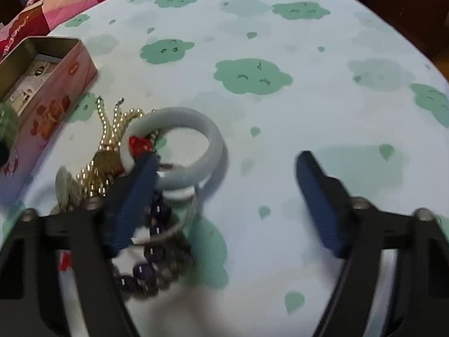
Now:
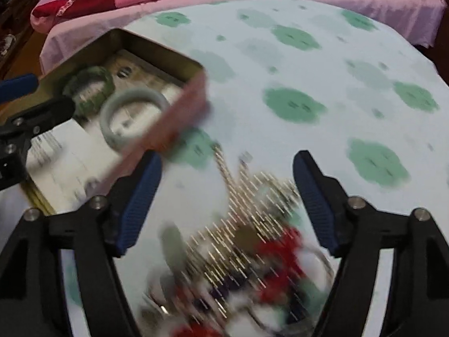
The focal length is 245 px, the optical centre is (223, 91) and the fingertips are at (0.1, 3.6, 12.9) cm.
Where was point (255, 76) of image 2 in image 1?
[136, 39]
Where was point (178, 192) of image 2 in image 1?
[70, 142]
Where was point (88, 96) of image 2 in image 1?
[14, 97]
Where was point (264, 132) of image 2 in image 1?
[136, 78]
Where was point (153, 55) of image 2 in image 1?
[55, 49]
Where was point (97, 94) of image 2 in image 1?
[20, 93]
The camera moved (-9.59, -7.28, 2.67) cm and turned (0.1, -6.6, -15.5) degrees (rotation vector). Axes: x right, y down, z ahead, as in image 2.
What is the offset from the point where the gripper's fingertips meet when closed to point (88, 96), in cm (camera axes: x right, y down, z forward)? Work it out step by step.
Match in image 1: (14, 97)
Lens distortion: too large to triangulate
Depth ≈ 25.7 cm
Right of the camera ≈ -16.0 cm
Down from the camera ≈ 0.6 cm
From the fingertips = (right, down, depth) − fingertips = (-16.0, 0.6, 25.7) − (0.1, 3.6, 12.9) = (-16.1, -3.0, 12.8) cm
Between the fingers? no
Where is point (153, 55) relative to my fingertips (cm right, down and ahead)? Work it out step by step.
Match in image 1: (55, 49)
Lens distortion: too large to triangulate
Depth ≈ 27.6 cm
Right of the camera ≈ -8.3 cm
Down from the camera ≈ -4.2 cm
From the fingertips = (right, down, depth) − fingertips = (-8.3, -4.2, 27.6) − (0.1, 3.6, 12.9) = (-8.4, -7.8, 14.7) cm
Between the fingers? no
